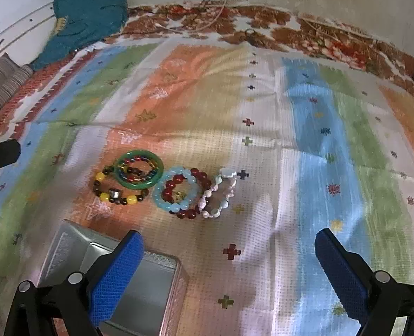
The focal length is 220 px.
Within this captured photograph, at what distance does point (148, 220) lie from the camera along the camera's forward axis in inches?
10.57

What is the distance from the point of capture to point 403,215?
24.4cm

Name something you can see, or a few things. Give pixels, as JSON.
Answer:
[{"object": "metal tin", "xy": [128, 291]}]

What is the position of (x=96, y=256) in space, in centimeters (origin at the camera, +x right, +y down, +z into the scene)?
(-13.9, 10.6, 22.5)

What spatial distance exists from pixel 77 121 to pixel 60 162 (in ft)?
0.347

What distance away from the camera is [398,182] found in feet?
0.935

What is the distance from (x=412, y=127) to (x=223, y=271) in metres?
0.623

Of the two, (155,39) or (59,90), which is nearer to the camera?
(59,90)

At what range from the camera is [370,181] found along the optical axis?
11.32 inches

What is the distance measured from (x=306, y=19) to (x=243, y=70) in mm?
527

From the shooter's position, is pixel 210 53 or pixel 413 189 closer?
pixel 413 189

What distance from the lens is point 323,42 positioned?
614mm

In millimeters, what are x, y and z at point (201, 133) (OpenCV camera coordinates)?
(-9, -54, 335)

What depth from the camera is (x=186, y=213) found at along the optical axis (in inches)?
10.68

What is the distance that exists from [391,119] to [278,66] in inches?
13.48

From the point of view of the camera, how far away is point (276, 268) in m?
0.219

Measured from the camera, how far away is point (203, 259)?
235mm

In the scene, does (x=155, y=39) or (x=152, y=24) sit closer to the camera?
(x=155, y=39)
